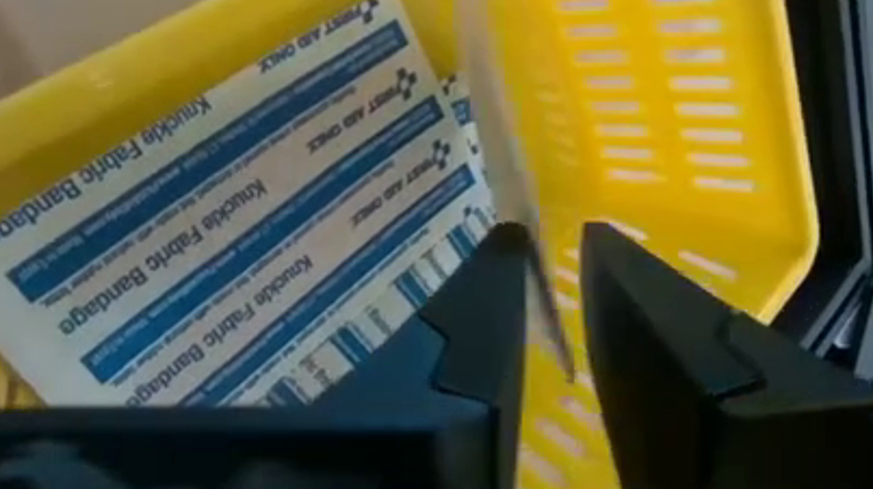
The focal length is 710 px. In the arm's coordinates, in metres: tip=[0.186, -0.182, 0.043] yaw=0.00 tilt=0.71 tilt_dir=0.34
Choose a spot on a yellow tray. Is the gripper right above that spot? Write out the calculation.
Yellow tray: at (679, 81)
Going straight down, the gripper lands at: (395, 200)
Offset right in the image ≈ 0.059 m
Offset up in the image ≈ 0.025 m
Image right, in the arm's axes = (cos(yaw), sin(yaw)) = (cos(0.00), sin(0.00)) = (1.000, 0.000)
Image up, in the arm's axes = (-sin(yaw), cos(yaw)) = (0.000, 1.000)
Move = offset right × image right + offset up × image up = 0.059 × (1.000, 0.000) + 0.025 × (0.000, 1.000) = (0.059, 0.025) m
Goal = tip + move = (0.186, -0.182) + (0.059, 0.025) = (0.245, -0.157) m
Length of the move = √(0.059² + 0.025²) = 0.064 m
Lined up (within 0.02 m)? 0.064 ≥ 0.02, so no
